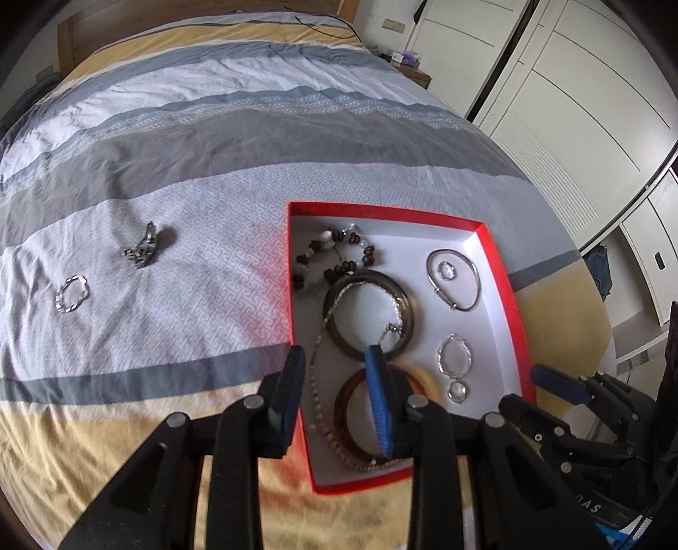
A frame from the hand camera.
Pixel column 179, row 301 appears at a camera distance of 0.177 m.
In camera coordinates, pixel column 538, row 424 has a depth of 0.100 m.
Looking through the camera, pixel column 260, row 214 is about 0.226 m away.
